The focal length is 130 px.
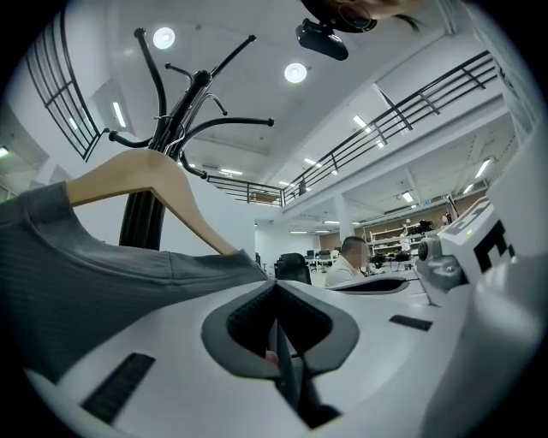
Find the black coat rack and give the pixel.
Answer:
[184,106]

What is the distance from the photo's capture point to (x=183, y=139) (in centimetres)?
18.0

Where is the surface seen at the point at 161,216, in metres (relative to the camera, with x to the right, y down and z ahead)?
(-0.161, -0.003, 0.150)

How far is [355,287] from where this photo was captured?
0.393ft

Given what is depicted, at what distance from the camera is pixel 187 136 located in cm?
18.5

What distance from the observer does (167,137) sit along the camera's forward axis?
0.508ft

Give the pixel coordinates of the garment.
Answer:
(93, 257)

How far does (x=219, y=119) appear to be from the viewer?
0.730 ft

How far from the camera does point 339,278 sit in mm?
895

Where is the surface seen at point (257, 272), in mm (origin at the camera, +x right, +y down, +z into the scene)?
(-28, 85, 195)

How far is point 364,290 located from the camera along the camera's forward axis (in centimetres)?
11.4

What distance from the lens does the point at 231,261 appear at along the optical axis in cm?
17.0
